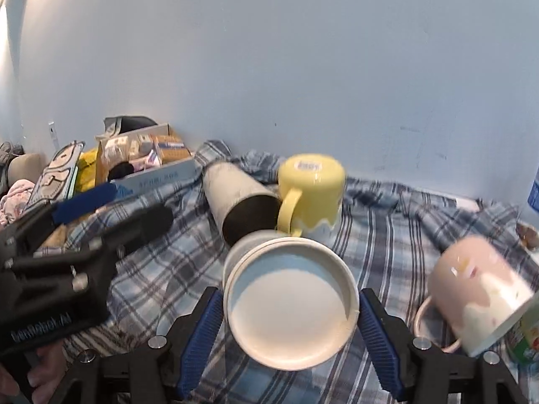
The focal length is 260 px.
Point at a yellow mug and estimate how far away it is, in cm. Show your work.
Position in the image: (312, 180)
Edges: (278, 191), (341, 200)
Apparent size = √((341 - 278)² + (200 - 191)²) = 64 px
Real size ≈ 7.6 cm
Depth = focal length × real size / apparent size = 260 × 7.6 / 64 = 30.9 cm
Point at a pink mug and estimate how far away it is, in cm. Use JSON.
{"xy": [475, 288], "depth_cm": 16.3}
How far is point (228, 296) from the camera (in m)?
0.108
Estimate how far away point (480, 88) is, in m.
0.301
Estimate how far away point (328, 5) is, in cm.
31.5
